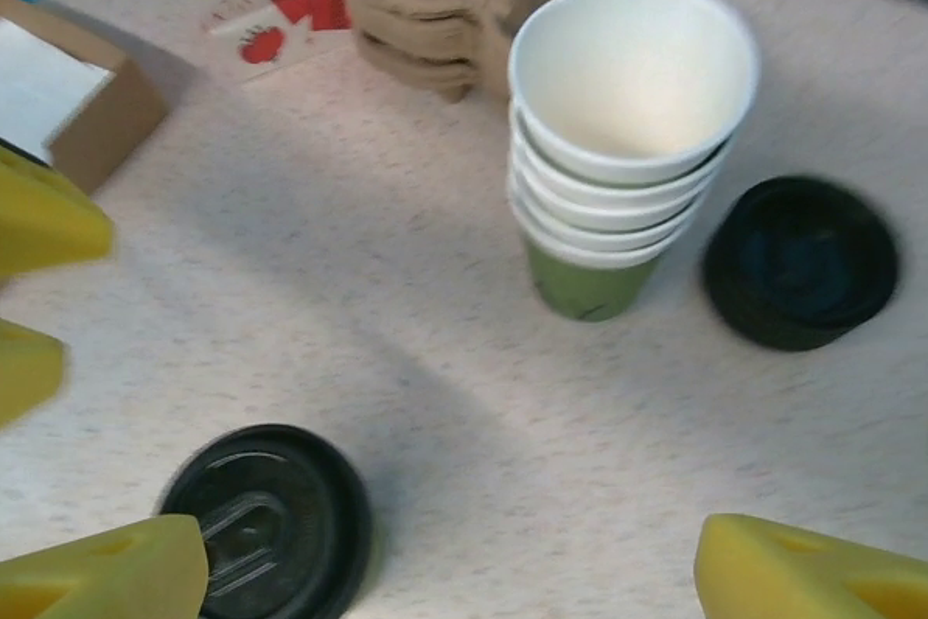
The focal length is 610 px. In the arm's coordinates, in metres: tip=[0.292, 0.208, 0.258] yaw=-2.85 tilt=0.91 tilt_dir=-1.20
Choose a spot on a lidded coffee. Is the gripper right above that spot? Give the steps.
Lidded coffee: pixel (268, 540)
Where the gripper would land: (501, 589)
Error right in the picture: about -0.081 m
Error up in the picture: about 0.014 m
Picture right, in the arm's axes = (cos(yaw), sin(yaw)) = (cos(-2.85), sin(-2.85)) = (-0.958, -0.287)
Picture up, in the arm's axes = (-sin(yaw), cos(yaw)) = (0.287, -0.958)
Move = error right * picture right + error up * picture up = -0.081 * (-0.958, -0.287) + 0.014 * (0.287, -0.958) = (0.082, 0.010) m
Goal = tip + move = (0.292, 0.208) + (0.082, 0.010) = (0.374, 0.218) m
Length of the move = sqrt(0.082^2 + 0.010^2) = 0.083 m
Lined up (within 0.02 m)? 0.083 >= 0.02, so no
